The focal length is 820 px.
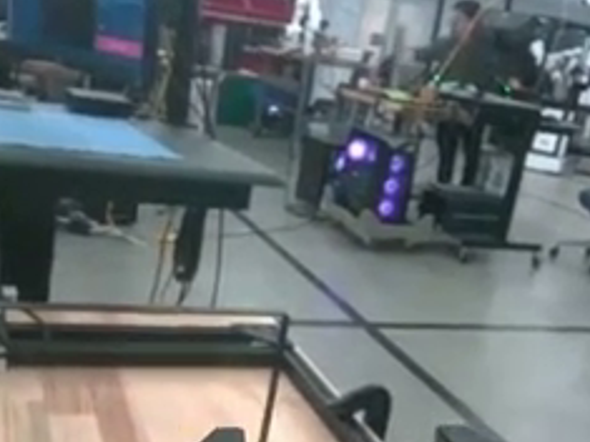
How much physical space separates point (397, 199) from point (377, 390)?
4.001 metres

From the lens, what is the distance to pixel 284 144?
541.6 centimetres

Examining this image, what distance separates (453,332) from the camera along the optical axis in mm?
3569

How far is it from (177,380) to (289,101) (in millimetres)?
4661

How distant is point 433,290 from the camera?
413.1 centimetres

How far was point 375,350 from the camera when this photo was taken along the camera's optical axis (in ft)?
10.599

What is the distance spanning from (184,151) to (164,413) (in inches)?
25.88

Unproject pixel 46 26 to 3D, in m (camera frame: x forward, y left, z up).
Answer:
(1.202, 0.362, 0.279)

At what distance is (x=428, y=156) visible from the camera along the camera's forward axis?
5.104 meters

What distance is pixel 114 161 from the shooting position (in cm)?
118.7

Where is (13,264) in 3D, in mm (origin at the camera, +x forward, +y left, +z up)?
(1149, 403, -64)

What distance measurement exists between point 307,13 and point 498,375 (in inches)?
114.35

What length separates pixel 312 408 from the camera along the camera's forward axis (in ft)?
2.667

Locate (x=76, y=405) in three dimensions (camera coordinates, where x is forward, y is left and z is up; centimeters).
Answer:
(73.4, 20.3, -17.1)

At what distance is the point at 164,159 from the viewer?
4.112 ft

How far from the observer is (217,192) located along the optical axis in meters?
1.248
